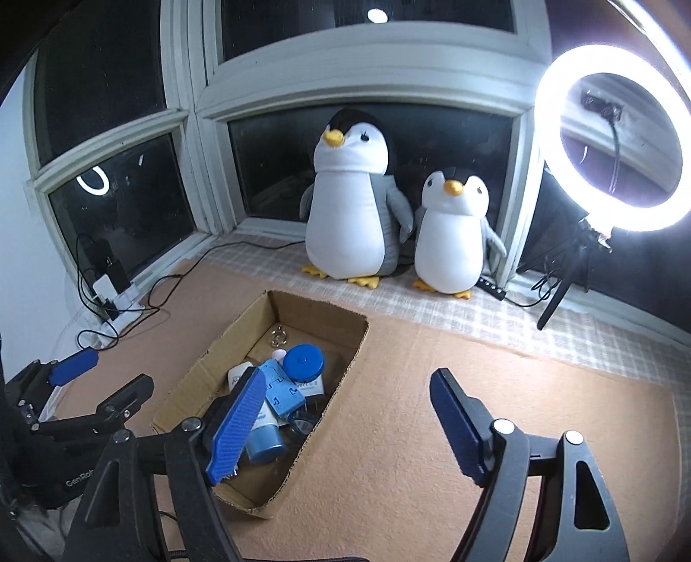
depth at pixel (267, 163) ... 56.8cm
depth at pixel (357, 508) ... 21.3cm
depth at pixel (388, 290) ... 46.8cm
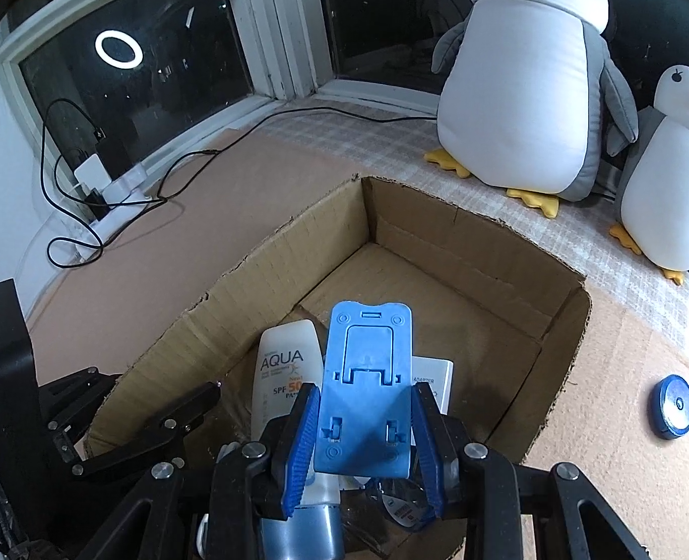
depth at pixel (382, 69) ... 43.1cm
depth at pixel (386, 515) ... 11.8cm
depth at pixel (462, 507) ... 5.7cm
